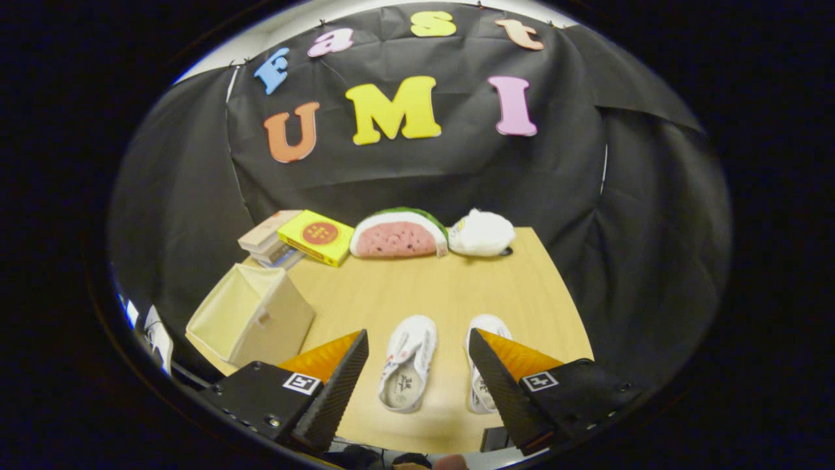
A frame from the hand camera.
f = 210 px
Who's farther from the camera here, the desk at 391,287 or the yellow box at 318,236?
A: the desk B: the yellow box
B: the yellow box
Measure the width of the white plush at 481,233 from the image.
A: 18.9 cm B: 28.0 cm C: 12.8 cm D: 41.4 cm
A: 18.9 cm
